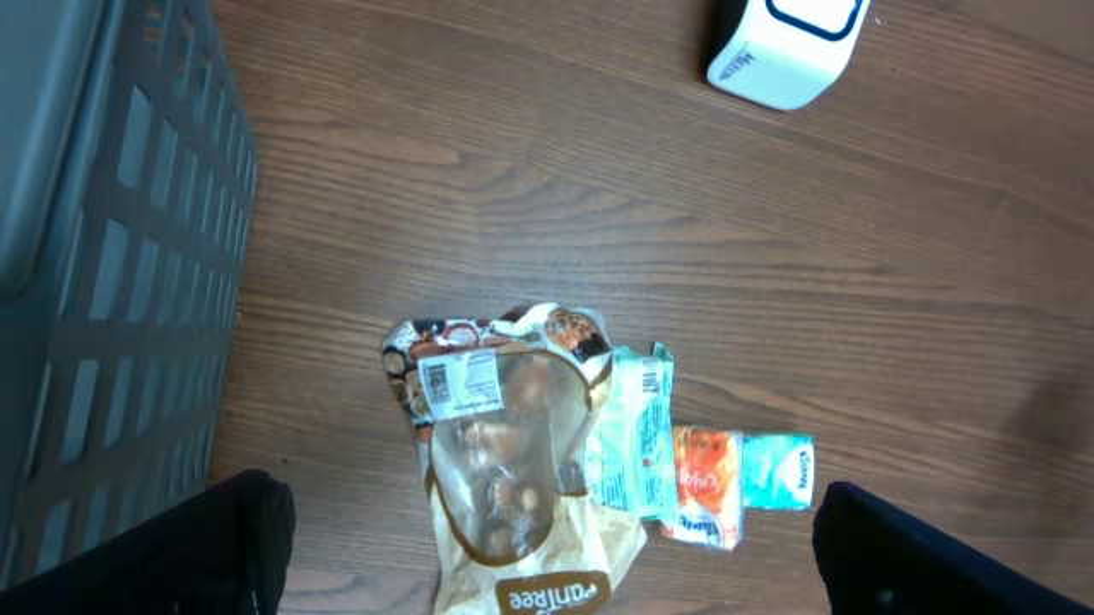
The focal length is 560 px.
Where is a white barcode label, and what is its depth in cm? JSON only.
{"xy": [462, 386], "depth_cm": 33.7}
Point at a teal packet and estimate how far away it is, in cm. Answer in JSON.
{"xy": [776, 463], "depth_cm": 40.0}
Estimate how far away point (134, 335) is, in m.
0.174
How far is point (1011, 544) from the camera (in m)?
0.482
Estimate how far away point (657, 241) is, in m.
0.417
